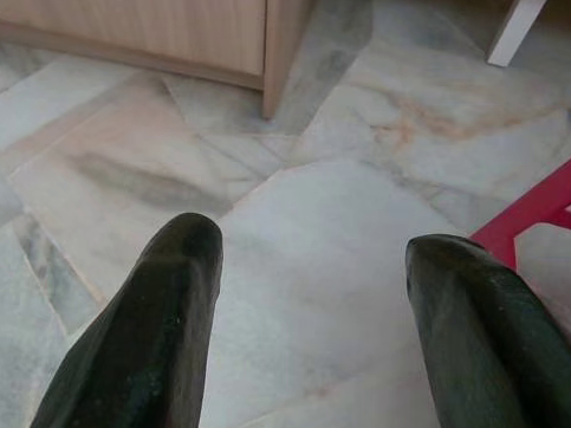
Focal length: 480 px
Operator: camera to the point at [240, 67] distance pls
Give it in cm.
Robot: 72.0 centimeters
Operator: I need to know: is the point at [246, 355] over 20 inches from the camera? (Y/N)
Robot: Y
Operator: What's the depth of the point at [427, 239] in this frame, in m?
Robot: 0.100 meters
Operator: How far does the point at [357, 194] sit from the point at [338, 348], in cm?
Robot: 24.1 centimeters
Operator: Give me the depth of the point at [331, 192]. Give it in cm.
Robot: 73.8 centimeters
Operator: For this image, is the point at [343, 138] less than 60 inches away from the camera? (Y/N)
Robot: Y
